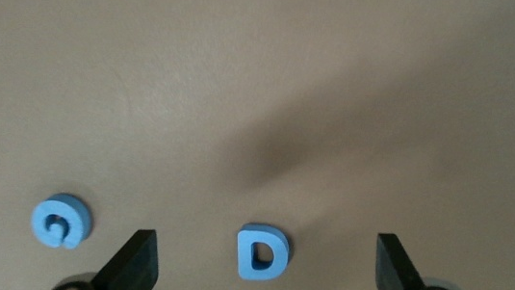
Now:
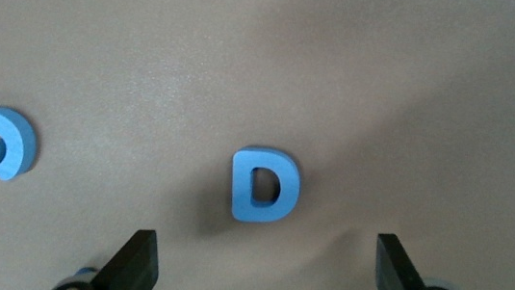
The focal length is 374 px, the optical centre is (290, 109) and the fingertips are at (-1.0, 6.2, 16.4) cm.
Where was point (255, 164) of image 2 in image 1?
[254, 239]
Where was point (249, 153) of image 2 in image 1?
[249, 232]
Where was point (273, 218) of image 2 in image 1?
[269, 277]
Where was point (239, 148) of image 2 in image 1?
[242, 225]
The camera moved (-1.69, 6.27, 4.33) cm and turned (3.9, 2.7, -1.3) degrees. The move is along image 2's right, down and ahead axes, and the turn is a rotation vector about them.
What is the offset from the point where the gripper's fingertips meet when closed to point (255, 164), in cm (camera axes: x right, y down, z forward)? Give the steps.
Same point in image 1: (254, 239)
Lens distortion: small
Corrected for the turn = (254, 239) rotated by (-3.9, -2.7, 1.3) degrees = (232, 268)
Disparity in y = 268 - 164 = 104 px
Pixels from centre = 268 - 109 = 159 px
Depth = (focal length × move down - pixels from centre × move ahead) / disparity = (374 × 6.27 - 159 × 4.33) / 104 = (2344.98 - 688.47) / 104 = 1656.51 / 104 = 15.9 cm
Right of the camera = (x - centre x) × depth / focal length = (255 - 290) × 15.9 / 374 = -1.5 cm
Down from the camera = (y - centre y) × depth / focal length = (164 - 109) × 15.9 / 374 = 2.3 cm
Offset = (right, down, depth) - fingertips = (-1.5, 2.3, 15.9) - (-1.0, 6.2, 16.4) = (-0.5, -3.9, -0.5) cm
Between the fingers? no
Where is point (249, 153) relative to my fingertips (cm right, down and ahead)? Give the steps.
Same point in image 1: (249, 232)
Lens distortion: small
Corrected for the turn = (249, 232) rotated by (-3.9, -2.7, 1.3) degrees = (227, 261)
Disparity in y = 261 - 153 = 108 px
Pixels from centre = 261 - 109 = 152 px
Depth = (focal length × move down - pixels from centre × move ahead) / disparity = (374 × 6.27 - 152 × 4.33) / 108 = (2344.98 - 658.16) / 108 = 1686.82 / 108 = 15.6 cm
Right of the camera = (x - centre x) × depth / focal length = (249 - 290) × 15.6 / 374 = -1.7 cm
Down from the camera = (y - centre y) × depth / focal length = (153 - 109) × 15.6 / 374 = 1.8 cm
Offset = (right, down, depth) - fingertips = (-1.7, 1.8, 15.6) - (-1.0, 6.2, 16.4) = (-0.7, -4.4, -0.8) cm
Between the fingers? no
